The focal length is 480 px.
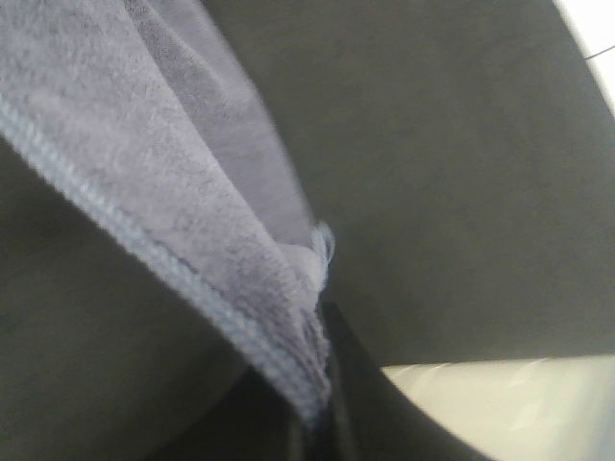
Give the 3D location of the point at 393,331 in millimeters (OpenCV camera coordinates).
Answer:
(57, 79, 322)

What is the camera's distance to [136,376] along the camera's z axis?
22.9 centimetres

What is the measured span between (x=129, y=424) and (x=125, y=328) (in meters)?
0.043

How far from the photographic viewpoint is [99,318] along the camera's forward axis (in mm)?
226

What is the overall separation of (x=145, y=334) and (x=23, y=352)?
52 millimetres

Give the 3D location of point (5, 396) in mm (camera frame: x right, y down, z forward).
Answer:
(-122, 74, 196)

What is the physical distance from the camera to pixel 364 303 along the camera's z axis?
0.312 metres

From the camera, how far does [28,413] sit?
7.82 inches

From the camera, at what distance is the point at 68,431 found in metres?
0.205

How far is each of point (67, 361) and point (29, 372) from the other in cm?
1.5

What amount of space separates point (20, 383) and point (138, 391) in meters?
0.050

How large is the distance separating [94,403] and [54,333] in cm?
3.6

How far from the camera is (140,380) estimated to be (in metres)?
0.230

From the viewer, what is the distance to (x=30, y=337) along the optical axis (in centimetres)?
20.7

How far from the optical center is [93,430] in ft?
0.692

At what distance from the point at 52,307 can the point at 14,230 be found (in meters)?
0.038

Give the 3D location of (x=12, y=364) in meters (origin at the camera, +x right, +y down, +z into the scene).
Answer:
(-0.122, 0.062, 0.200)

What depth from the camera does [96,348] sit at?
222 mm
